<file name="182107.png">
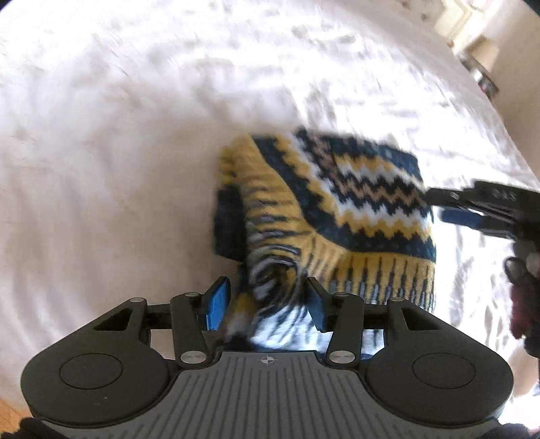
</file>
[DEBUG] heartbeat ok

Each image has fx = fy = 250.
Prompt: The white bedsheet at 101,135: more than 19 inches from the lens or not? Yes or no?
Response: No

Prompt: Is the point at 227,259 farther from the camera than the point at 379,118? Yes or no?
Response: No

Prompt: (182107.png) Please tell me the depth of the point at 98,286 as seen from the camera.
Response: About 6 inches

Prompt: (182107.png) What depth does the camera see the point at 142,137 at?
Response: About 8 inches

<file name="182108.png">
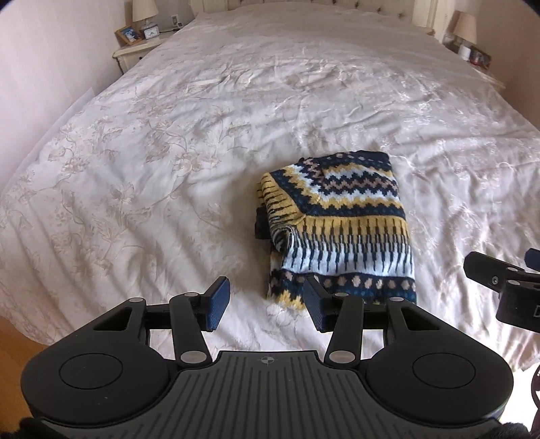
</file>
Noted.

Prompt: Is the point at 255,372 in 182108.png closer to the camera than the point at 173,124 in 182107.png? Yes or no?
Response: Yes

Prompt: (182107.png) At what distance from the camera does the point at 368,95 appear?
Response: About 14 inches

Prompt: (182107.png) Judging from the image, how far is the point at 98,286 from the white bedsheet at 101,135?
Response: About 6 inches

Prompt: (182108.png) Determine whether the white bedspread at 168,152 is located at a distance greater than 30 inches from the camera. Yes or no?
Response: No

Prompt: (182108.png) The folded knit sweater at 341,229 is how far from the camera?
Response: About 12 inches

